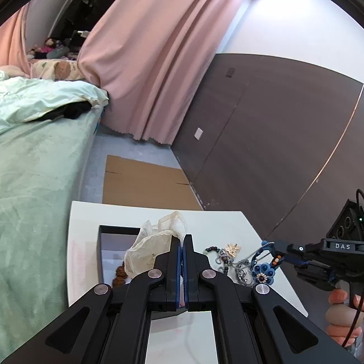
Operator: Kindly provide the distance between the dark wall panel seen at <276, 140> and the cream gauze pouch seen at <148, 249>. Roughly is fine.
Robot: 861 mm
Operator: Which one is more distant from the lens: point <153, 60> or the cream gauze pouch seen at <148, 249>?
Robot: Point <153, 60>
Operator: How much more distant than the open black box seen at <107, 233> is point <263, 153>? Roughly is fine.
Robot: 637 mm
